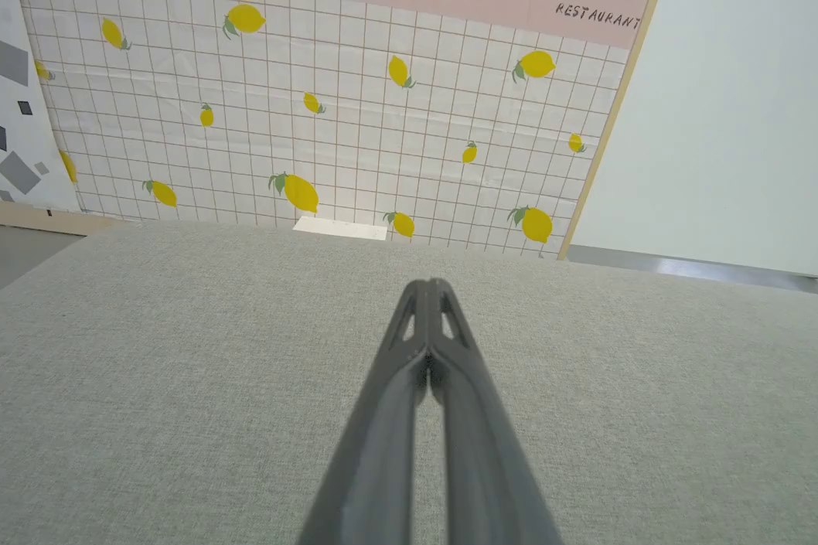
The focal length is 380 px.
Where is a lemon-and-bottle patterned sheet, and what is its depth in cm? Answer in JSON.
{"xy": [257, 113], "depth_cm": 83.8}
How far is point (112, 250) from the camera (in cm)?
36.7
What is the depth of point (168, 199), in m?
0.948
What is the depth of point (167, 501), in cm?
17.8
